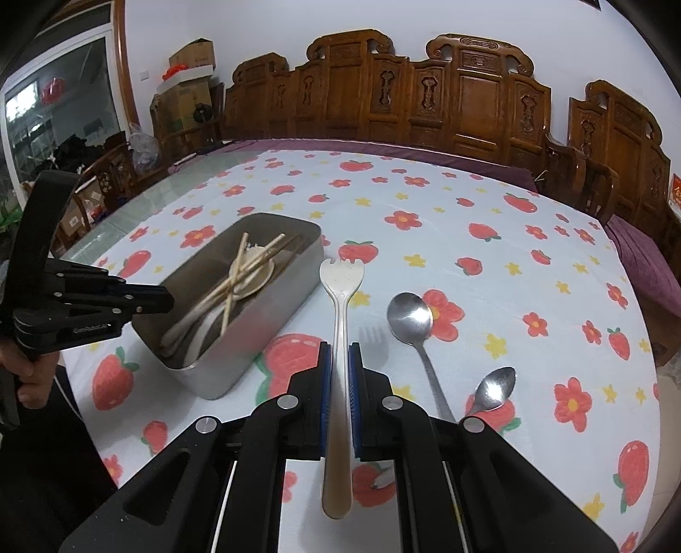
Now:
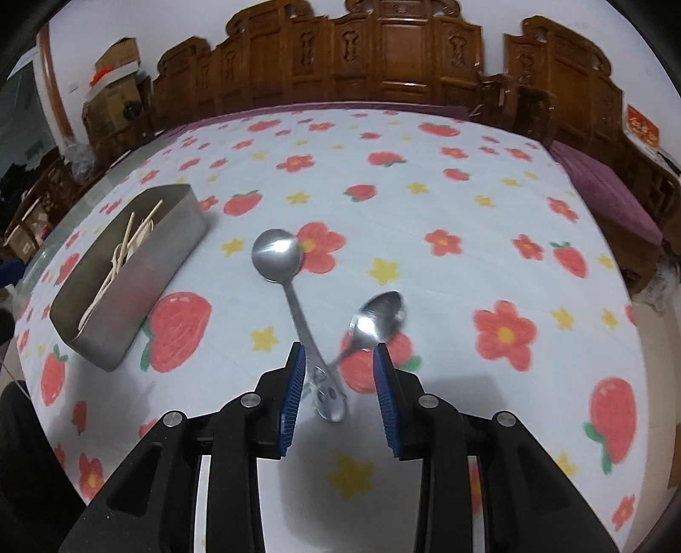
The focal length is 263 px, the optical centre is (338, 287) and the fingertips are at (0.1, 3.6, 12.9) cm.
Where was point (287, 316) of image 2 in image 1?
[422, 377]
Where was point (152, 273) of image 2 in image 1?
[276, 310]
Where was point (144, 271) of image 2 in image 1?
[270, 307]
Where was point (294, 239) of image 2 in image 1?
[427, 308]
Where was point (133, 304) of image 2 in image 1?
[253, 339]
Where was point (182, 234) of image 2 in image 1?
[308, 275]
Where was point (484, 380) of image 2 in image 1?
[557, 438]
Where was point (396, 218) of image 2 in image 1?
[500, 297]
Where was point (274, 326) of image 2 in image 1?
[410, 384]
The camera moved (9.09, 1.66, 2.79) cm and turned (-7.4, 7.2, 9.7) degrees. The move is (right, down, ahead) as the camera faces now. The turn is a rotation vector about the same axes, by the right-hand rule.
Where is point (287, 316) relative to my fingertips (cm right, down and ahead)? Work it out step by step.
Match in image 1: (422, 377)
Lens distortion: too large to triangulate
Depth by eye ≈ 19.1 cm
Right of the camera = (x - centre x) * depth / focal length = (287 - 338) * 19.1 / 263 = -3.7 cm
Down from the camera = (y - centre y) * depth / focal length = (316 - 287) * 19.1 / 263 = 2.1 cm
Offset = (right, down, depth) - fingertips = (-3.7, 2.1, 19.1) - (0.1, 3.6, 12.9) = (-3.8, -1.5, 6.2) cm
Would the fingertips close on that exact spot? no
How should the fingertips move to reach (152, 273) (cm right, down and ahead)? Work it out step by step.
Match in image 1: (276, 310)
Lens distortion: too large to triangulate
Depth by eye ≈ 20.1 cm
Right of the camera ≈ -17.5 cm
Down from the camera ≈ -1.3 cm
Offset = (right, down, depth) - fingertips = (-17.5, -1.3, 20.1) - (0.1, 3.6, 12.9) = (-17.6, -4.9, 7.2) cm
Would the fingertips close on that exact spot? no
